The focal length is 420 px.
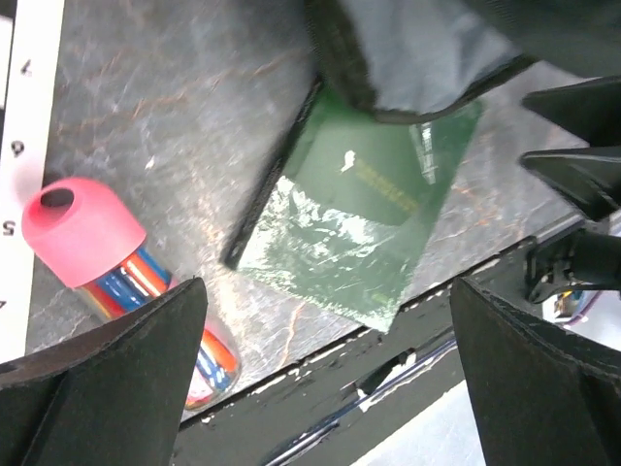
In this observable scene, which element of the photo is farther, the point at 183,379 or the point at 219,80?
the point at 219,80

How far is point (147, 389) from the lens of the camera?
10.1cm

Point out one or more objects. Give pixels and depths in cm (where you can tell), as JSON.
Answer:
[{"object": "book", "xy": [352, 223], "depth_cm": 29.8}, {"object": "clear marker tube", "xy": [110, 263]}]

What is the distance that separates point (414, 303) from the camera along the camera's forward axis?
0.373m

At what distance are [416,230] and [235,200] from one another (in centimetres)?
15.2

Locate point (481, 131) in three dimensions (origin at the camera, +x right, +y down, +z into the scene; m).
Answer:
(0.160, -0.095, 0.383)

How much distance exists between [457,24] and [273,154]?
0.131 meters

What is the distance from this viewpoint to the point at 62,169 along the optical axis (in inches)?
8.35

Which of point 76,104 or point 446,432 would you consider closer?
point 76,104

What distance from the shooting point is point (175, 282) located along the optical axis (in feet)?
0.749

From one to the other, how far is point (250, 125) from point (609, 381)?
234mm

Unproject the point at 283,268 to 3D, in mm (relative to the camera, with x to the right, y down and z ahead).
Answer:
(-17, 23, 274)

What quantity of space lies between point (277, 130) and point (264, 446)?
0.732 ft

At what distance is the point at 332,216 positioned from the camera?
28.7 cm

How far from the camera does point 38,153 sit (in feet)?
0.670

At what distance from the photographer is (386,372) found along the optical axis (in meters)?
0.365

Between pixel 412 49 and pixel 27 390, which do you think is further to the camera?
pixel 412 49

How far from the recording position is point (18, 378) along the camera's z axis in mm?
68
